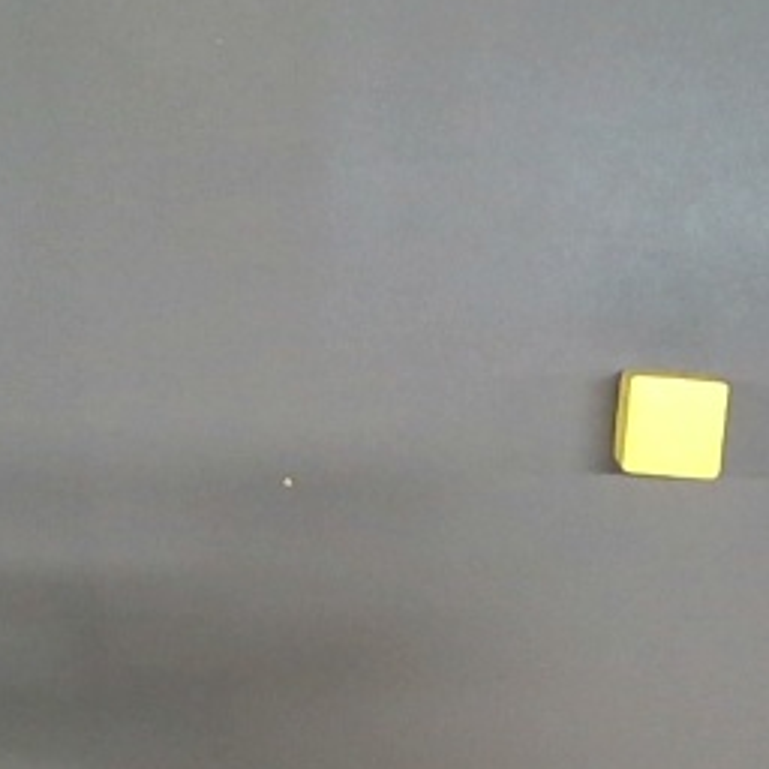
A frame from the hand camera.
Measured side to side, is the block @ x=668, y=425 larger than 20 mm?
yep
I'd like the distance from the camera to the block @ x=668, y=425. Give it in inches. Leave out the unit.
23
